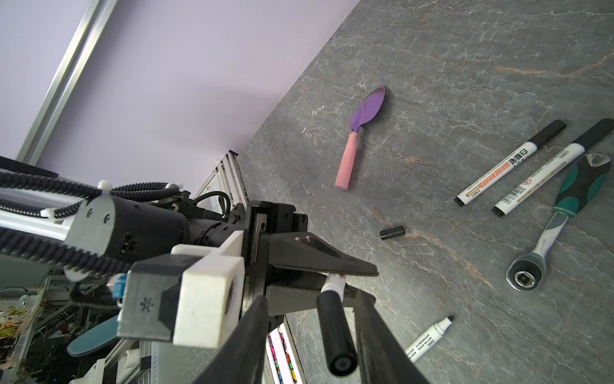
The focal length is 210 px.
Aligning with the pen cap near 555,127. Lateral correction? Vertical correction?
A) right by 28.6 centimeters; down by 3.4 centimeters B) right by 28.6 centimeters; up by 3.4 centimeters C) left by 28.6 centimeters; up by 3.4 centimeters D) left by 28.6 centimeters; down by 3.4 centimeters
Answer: B
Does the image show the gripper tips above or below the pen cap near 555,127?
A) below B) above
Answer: A
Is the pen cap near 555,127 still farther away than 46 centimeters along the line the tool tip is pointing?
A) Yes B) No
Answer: B
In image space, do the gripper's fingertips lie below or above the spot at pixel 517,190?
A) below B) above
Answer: A
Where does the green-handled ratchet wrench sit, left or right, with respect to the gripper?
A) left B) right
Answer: B
